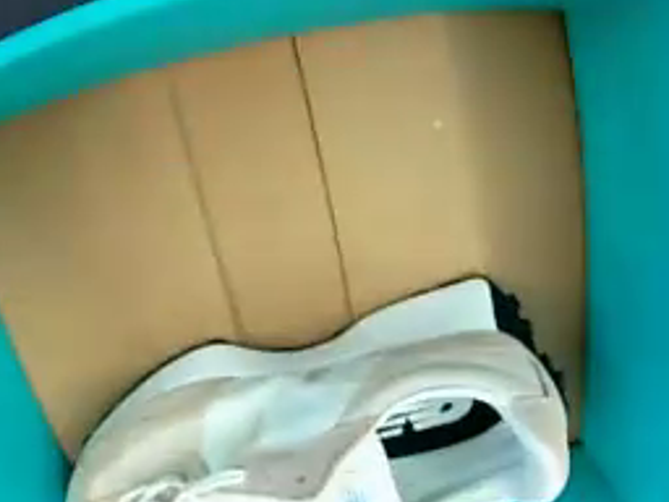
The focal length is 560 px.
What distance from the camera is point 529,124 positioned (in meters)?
0.284

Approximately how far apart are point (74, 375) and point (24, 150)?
14.2cm

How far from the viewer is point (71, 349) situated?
1.000 ft

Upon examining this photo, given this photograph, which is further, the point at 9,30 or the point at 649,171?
the point at 9,30

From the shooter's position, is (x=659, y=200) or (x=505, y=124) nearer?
(x=659, y=200)

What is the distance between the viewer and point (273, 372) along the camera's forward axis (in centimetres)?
27.9

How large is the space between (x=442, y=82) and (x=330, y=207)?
0.293 feet

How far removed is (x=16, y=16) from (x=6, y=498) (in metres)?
0.274

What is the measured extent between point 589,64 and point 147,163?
0.772 ft

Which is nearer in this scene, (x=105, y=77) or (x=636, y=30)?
(x=636, y=30)

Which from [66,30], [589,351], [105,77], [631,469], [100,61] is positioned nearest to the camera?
[66,30]

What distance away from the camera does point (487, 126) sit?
283mm

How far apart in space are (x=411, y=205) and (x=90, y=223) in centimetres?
17.5

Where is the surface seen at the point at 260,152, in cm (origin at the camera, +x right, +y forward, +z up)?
(-3.7, 28.0, 5.1)

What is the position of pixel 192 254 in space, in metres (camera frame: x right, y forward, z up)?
(-0.077, 0.293, -0.001)

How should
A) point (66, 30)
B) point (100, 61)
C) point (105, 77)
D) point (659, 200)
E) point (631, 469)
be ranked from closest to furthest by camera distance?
point (66, 30) → point (100, 61) → point (659, 200) → point (105, 77) → point (631, 469)

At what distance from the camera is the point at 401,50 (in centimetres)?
26.9

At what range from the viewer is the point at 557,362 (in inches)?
12.88

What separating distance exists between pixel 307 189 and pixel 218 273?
0.066 m

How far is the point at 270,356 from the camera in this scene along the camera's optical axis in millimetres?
300

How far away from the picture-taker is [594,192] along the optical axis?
284 millimetres

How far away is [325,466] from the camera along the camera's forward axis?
0.713 feet

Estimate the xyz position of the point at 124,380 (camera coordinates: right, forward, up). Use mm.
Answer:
(-128, 312, -77)
